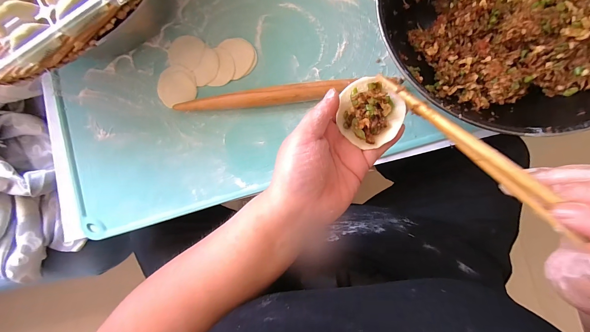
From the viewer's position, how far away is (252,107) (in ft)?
1.264

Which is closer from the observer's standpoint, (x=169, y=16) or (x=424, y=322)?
(x=424, y=322)

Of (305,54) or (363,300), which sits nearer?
(363,300)

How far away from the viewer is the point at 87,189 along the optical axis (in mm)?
413

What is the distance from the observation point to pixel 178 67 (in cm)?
40.7

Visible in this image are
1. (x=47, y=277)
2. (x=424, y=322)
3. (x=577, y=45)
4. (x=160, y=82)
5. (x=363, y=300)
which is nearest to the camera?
(x=424, y=322)

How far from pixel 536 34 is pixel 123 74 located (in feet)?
1.860

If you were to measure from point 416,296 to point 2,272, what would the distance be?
76.8cm

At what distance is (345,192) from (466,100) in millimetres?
246

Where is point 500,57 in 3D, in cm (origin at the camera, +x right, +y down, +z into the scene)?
(26.0, -13.7, 33.3)

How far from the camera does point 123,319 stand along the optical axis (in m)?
0.227

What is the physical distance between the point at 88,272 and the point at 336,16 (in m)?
0.736

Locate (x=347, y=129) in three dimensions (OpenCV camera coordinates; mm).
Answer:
(48, -33, 241)

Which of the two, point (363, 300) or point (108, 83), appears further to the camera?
point (108, 83)

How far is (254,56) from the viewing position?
402mm

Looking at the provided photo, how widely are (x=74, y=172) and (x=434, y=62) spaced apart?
0.564 m

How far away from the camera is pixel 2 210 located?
510 millimetres

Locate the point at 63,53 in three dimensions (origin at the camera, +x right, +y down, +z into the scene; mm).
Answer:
(-262, -127, 299)

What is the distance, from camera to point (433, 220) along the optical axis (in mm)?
370

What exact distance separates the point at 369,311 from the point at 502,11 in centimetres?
39.3

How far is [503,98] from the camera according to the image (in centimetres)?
33.7

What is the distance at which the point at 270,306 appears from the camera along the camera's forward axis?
198 mm

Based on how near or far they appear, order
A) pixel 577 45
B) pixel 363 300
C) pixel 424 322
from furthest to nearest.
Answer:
pixel 577 45
pixel 363 300
pixel 424 322
